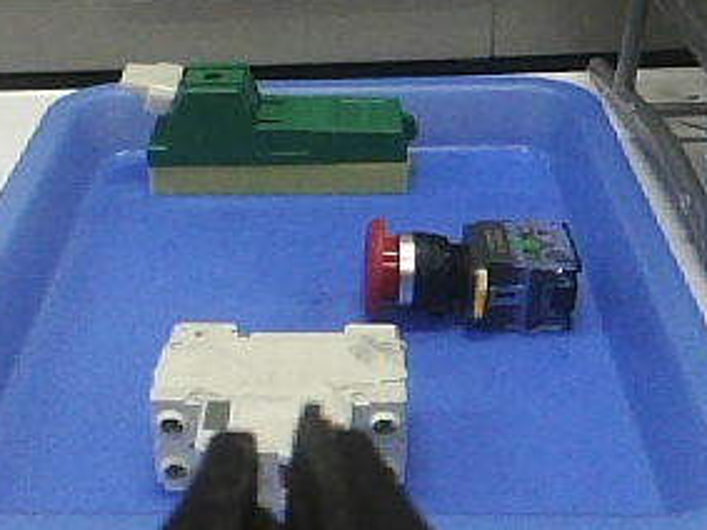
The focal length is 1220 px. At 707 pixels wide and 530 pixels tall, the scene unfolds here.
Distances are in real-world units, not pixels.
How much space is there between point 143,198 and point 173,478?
8.12 inches

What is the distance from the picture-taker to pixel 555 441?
0.401 m

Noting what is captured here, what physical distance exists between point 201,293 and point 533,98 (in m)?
0.202

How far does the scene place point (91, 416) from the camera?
41.3cm

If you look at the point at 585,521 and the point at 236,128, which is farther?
the point at 236,128

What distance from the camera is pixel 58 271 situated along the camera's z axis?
0.496 meters

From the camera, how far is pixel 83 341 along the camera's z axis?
17.86 inches

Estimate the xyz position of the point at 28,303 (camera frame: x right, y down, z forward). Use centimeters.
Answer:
(-12.5, 1.5, 46.5)

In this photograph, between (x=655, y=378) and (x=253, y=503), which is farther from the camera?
(x=655, y=378)

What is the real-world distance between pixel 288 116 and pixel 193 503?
45.5cm

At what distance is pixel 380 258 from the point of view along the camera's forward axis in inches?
17.82

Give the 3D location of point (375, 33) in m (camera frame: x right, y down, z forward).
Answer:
(0.012, -0.129, 0.680)

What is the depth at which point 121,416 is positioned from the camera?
41.3 centimetres

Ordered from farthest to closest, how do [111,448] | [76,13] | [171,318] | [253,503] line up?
[76,13] → [171,318] → [111,448] → [253,503]

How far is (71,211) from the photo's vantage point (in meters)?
0.533

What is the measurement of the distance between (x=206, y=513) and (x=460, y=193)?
45.8 centimetres

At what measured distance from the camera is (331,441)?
11.8 centimetres

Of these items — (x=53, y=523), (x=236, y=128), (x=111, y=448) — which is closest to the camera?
(x=53, y=523)

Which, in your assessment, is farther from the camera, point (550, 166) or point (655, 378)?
point (550, 166)

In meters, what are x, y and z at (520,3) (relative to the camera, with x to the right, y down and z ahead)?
(0.091, -0.143, 0.674)

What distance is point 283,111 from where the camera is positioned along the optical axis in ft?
1.829

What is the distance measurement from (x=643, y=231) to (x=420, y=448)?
0.130 metres

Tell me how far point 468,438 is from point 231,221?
177 mm
